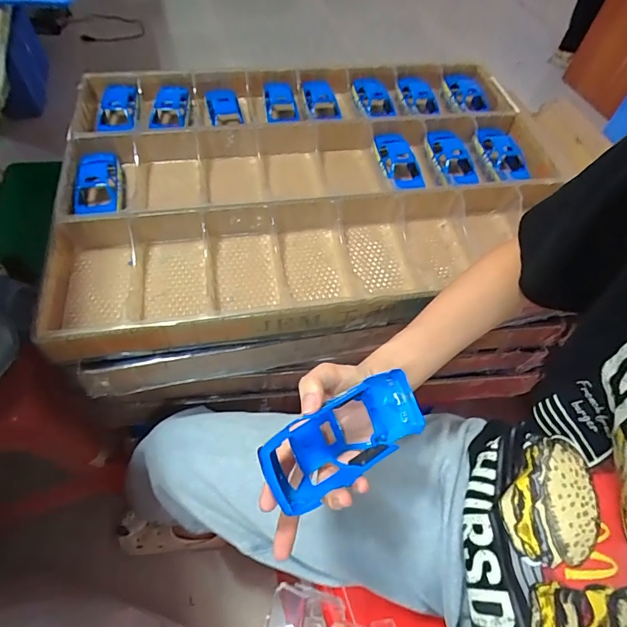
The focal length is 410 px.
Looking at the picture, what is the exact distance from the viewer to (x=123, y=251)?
49.1 cm

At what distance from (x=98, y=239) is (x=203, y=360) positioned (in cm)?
19.3

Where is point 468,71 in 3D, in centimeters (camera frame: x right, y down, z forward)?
(27.8, -43.4, 73.0)

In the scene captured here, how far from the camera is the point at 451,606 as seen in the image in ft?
1.172

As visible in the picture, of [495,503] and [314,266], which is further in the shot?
[314,266]

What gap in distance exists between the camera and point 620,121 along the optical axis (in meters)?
1.557

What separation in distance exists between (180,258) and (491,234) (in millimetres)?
417

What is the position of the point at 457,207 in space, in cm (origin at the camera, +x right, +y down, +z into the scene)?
(18.9, -14.0, 53.7)

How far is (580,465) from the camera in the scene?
336mm

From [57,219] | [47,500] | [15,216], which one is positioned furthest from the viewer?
[15,216]

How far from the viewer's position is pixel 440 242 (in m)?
0.547

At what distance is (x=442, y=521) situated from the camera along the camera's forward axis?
39.8 centimetres

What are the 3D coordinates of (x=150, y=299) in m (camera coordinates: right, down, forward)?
(-0.180, -0.016, 0.451)

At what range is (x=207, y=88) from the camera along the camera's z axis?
642 millimetres

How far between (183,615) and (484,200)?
91.6cm

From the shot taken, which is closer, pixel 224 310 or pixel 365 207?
pixel 224 310

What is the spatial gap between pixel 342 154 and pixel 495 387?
16.80 inches

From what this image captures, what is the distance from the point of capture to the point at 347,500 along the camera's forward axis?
0.834 ft

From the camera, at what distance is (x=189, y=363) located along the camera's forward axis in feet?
1.453

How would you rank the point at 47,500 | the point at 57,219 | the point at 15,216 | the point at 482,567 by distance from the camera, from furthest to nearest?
the point at 15,216, the point at 47,500, the point at 57,219, the point at 482,567

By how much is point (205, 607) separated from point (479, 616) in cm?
67.4

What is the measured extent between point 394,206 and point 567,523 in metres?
0.373

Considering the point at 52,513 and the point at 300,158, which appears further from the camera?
the point at 52,513
